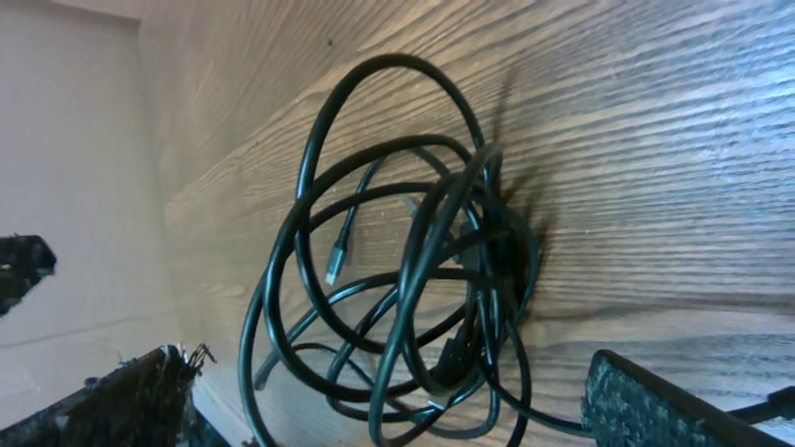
the small plug near 338,252 approach depth from the gripper tips:
19 centimetres
the small plug near 338,252 side-to-side offset from the fingertips:
left by 4 centimetres
